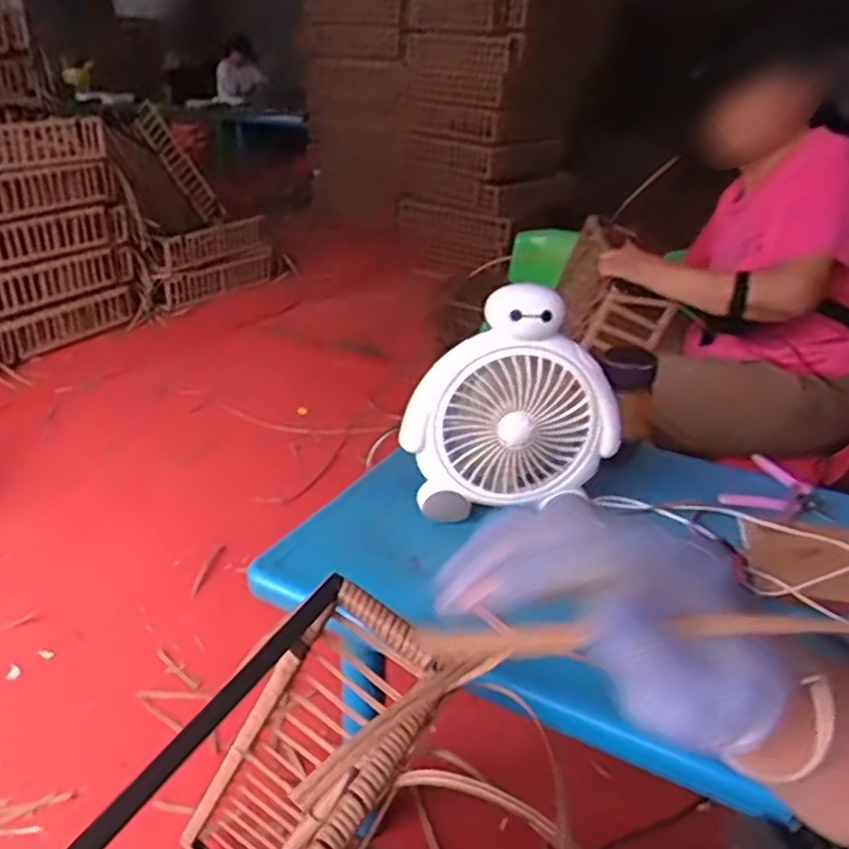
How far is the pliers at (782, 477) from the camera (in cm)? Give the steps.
Edge pixels: (720, 495), (800, 512)
Actual size across the view ~ 11.4 cm
Apparent size = sqrt((800 - 720)**2 + (512 - 495)**2) = 82 px
Focal length ~ 730 px
Distance = focal length * actual size / apparent size = 730 * 11.4 / 82 = 101.5 cm
